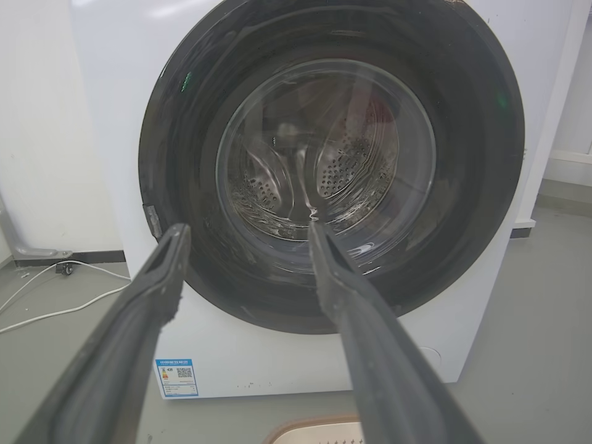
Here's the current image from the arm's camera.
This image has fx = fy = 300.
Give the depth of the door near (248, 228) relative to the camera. about 0.492 m
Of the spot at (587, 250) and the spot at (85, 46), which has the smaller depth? the spot at (85, 46)
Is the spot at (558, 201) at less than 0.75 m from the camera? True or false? false
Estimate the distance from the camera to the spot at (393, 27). about 0.337 m
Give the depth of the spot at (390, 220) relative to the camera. about 0.507 m
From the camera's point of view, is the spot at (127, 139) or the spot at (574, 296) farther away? the spot at (574, 296)
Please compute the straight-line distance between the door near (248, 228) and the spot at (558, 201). about 1.638 m
